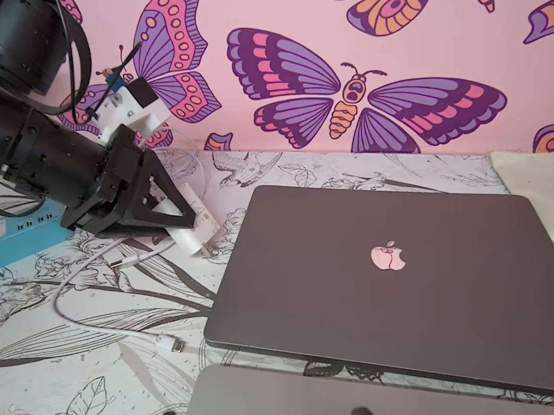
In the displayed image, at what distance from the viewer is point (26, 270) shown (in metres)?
0.370

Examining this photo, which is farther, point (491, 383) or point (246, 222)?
point (246, 222)

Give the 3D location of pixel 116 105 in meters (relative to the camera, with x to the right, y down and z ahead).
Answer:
(-0.153, -0.090, 0.328)

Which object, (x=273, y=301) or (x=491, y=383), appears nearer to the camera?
(x=491, y=383)

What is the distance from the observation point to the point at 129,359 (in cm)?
27.7

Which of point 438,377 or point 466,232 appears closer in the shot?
point 438,377

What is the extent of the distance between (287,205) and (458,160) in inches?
9.83

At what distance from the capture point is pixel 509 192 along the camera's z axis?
1.362ft

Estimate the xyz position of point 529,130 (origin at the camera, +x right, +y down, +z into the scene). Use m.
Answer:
(0.343, -0.096, 0.489)

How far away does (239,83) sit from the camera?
1.720ft

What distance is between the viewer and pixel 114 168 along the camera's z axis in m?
0.266

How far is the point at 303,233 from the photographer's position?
36.5cm

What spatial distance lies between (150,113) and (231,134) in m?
0.240

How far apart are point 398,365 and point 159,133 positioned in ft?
1.661

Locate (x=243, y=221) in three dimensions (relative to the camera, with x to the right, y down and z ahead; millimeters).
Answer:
(-40, 16, 389)

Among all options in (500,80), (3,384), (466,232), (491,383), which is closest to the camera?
(491,383)

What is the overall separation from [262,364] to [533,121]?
472 millimetres

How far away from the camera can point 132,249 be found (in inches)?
15.11

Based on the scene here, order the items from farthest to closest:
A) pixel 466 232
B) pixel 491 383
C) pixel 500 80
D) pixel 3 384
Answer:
pixel 500 80 > pixel 466 232 > pixel 3 384 > pixel 491 383

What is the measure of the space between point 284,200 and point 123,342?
223 mm

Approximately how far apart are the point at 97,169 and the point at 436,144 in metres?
0.456

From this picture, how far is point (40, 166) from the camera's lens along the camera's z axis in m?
0.251

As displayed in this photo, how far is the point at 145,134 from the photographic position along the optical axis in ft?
1.165
